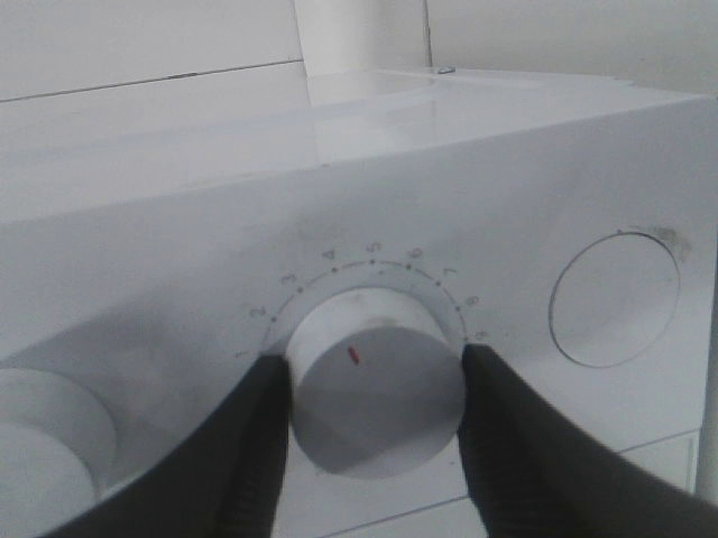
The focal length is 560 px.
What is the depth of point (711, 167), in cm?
13.3
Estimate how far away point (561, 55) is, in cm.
22.6
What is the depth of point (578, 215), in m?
0.130
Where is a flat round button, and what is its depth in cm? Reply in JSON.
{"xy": [616, 296], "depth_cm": 13.7}
